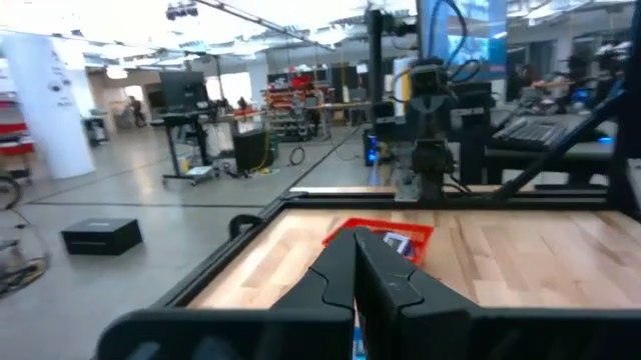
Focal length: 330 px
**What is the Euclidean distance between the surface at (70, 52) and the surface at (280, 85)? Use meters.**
3.17

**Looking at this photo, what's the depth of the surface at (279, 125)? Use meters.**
5.59

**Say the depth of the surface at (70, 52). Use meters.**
4.83

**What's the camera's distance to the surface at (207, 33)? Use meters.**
5.15

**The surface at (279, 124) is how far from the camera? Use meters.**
5.58

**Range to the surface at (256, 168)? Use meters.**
4.54

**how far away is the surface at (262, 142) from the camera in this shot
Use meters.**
4.55

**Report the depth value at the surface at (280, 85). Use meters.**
5.38

